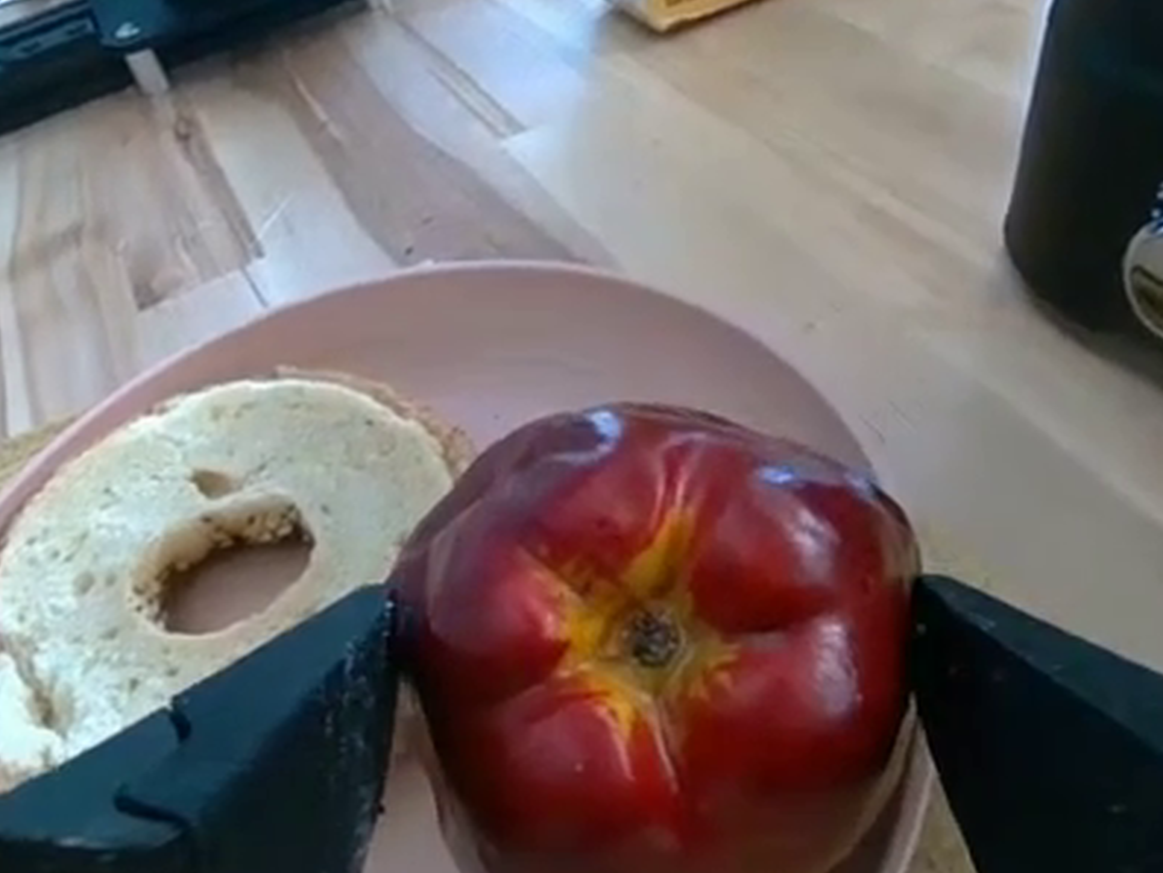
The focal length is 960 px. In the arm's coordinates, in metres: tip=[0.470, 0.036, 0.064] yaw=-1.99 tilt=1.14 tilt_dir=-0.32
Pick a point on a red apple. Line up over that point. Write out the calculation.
Red apple: at (648, 666)
Going straight down, the gripper lands at: (658, 624)
Gap right in the image ≈ 0.000 m
Gap up in the image ≈ -0.009 m
Image right, in the arm's axes = (cos(yaw), sin(yaw)) = (cos(-1.99), sin(-1.99)) = (-0.407, -0.913)
Image up, in the arm's axes = (-sin(yaw), cos(yaw)) = (0.913, -0.407)
Move = gap right × image right + gap up × image up = 0.000 × (-0.407, -0.913) + (-0.009) × (0.913, -0.407) = (-0.008, 0.004) m
Target = tip + move = (0.470, 0.036) + (-0.008, 0.004) = (0.462, 0.040) m
Length of the move = √((-0.008)² + 0.004²) = 0.009 m
Lined up to begin with (within 0.02 m)? 0.009 < 0.02, so yes
